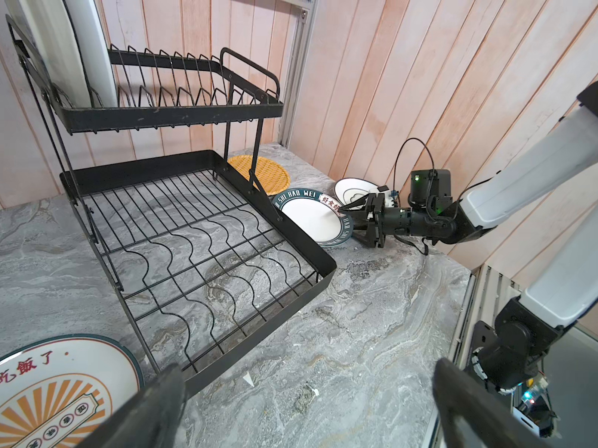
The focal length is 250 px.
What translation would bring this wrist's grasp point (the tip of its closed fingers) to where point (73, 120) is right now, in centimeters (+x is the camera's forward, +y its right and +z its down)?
(14.2, -20.4, -14.0)

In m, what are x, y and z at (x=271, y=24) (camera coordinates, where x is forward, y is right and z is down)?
(0.686, -0.071, -0.495)

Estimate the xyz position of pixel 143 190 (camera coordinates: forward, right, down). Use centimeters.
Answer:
(54.5, -32.6, -6.4)

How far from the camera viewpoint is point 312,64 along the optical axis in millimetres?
783

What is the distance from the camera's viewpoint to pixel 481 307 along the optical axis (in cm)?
53.4

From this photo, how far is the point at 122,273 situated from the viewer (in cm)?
40.3

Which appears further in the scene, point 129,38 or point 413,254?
point 413,254

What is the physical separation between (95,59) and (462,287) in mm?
705

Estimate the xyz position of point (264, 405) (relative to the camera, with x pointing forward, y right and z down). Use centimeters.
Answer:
(31.6, -4.4, 21.6)

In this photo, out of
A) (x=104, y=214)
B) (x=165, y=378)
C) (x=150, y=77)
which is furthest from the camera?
(x=150, y=77)

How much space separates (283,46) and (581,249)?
0.784 m

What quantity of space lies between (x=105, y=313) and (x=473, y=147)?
789 mm

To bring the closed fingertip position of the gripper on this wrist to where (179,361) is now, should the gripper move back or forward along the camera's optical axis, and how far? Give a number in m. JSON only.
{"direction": "forward", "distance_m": 0.240}

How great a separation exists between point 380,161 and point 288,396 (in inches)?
24.86

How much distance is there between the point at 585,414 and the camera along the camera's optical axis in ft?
1.325

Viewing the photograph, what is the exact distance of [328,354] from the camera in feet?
1.252

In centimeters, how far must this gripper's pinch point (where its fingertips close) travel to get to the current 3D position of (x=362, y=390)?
32.6

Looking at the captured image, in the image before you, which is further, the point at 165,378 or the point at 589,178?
the point at 589,178

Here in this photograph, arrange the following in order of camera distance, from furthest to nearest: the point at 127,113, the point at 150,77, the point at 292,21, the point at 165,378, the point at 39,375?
1. the point at 292,21
2. the point at 150,77
3. the point at 39,375
4. the point at 127,113
5. the point at 165,378

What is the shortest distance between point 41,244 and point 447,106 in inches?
33.31

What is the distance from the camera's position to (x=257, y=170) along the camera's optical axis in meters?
0.697

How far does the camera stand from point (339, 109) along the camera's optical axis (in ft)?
2.561

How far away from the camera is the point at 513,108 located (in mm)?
532

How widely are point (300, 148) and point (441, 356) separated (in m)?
0.727

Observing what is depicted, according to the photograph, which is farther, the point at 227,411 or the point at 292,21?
the point at 292,21

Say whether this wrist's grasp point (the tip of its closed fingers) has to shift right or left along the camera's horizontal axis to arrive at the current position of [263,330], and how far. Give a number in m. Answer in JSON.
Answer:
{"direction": "left", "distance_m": 0.049}

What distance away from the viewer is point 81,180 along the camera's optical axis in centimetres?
45.7
